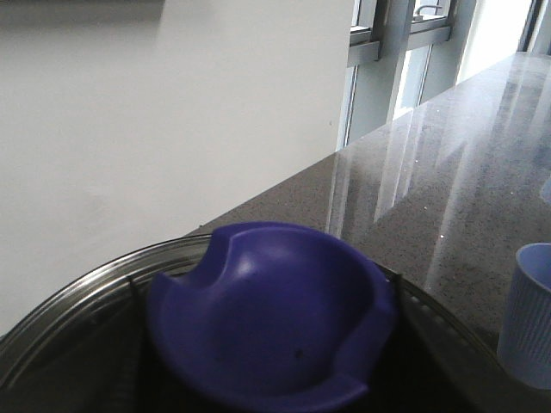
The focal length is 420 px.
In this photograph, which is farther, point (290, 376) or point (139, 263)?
point (139, 263)

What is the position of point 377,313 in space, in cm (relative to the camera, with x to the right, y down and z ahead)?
(2.3, 2.9, 9.8)

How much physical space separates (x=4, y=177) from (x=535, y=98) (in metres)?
1.27

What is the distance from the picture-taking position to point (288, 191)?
64.0 centimetres

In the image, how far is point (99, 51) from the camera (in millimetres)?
358

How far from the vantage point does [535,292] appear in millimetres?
334

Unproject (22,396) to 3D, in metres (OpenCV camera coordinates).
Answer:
(-0.037, 0.030, 0.062)

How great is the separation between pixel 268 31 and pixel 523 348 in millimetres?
423

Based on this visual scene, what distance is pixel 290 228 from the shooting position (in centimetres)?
12.4

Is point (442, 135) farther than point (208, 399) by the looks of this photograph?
Yes

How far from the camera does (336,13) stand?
2.047 feet

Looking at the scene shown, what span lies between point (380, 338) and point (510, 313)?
0.33m

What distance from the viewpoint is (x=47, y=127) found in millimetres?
345

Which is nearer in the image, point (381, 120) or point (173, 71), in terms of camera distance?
point (173, 71)

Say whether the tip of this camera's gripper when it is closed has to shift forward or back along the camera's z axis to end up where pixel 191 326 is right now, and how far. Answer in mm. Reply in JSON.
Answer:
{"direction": "back", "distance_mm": 19}

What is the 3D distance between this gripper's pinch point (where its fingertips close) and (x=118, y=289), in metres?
0.08

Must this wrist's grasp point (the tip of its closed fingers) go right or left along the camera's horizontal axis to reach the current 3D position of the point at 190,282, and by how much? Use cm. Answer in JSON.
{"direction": "left", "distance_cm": 2.1}

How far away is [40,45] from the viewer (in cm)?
32.1

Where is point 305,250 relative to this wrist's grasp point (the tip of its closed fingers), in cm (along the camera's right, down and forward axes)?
(0.9, -1.6, 0.4)

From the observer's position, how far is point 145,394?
0.09 m

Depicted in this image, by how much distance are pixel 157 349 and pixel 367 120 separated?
5.170 feet

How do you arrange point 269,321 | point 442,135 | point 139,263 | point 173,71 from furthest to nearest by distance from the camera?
point 442,135
point 173,71
point 139,263
point 269,321

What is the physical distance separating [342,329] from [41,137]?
0.32 meters

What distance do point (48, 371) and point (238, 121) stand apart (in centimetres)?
47.5

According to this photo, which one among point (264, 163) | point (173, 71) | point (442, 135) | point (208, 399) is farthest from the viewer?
point (442, 135)

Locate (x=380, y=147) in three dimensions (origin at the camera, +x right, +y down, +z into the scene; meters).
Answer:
(0.201, -0.080, 0.813)

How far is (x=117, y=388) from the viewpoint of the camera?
0.293ft
